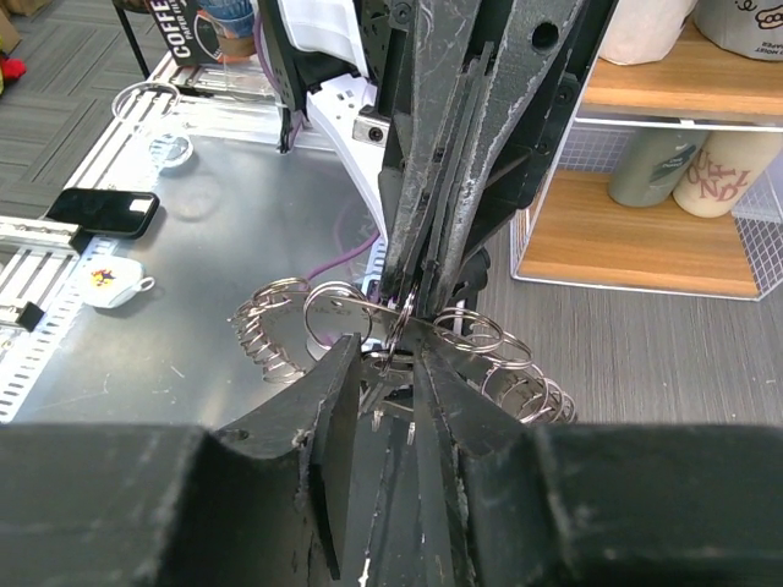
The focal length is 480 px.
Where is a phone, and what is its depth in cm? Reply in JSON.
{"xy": [110, 213], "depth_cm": 63.5}
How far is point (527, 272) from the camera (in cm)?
59.2
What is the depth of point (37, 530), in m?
0.030
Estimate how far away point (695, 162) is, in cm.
58.5
